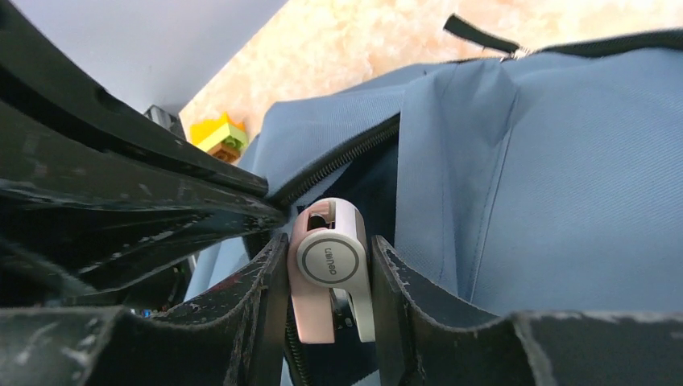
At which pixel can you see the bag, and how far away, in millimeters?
(483, 201), 178 millimeters

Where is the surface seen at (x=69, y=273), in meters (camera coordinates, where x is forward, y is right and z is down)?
(0.114, -0.090, 0.026)

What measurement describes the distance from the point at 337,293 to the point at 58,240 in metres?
0.096

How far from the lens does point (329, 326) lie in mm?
142

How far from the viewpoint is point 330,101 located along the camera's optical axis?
0.749ft

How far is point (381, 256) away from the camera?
4.59 inches

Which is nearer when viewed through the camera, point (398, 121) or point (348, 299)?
point (348, 299)

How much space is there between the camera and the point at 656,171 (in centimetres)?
14.9

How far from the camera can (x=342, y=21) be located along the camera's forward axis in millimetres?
413

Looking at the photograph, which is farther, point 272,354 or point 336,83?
point 336,83

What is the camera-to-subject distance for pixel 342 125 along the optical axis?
0.649ft

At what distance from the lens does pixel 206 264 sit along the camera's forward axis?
0.297 metres

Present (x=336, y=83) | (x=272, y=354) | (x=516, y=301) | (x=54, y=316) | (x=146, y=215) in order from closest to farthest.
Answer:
(x=54, y=316), (x=272, y=354), (x=146, y=215), (x=516, y=301), (x=336, y=83)

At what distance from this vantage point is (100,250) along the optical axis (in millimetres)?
121

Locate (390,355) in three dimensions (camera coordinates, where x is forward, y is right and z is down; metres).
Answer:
(0.080, 0.011, 0.037)

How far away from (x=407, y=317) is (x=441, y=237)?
96mm

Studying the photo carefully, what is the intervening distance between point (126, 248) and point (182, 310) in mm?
66

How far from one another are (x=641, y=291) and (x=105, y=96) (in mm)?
209
